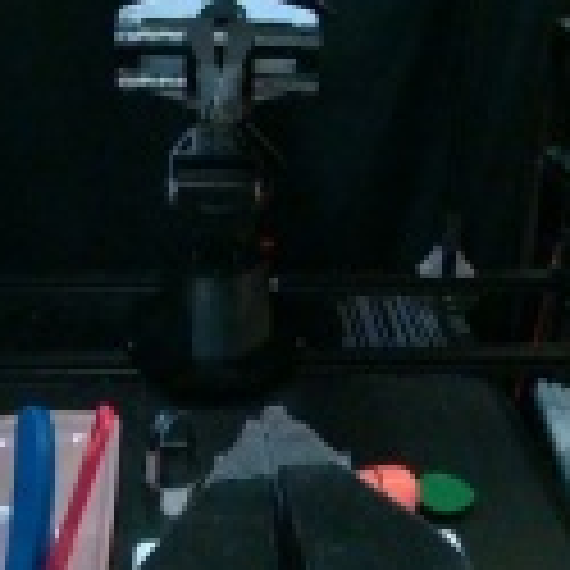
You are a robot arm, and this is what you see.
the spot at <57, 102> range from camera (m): 0.918
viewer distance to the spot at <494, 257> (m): 0.969
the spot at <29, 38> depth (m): 0.895
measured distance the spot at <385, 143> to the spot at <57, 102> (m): 0.430
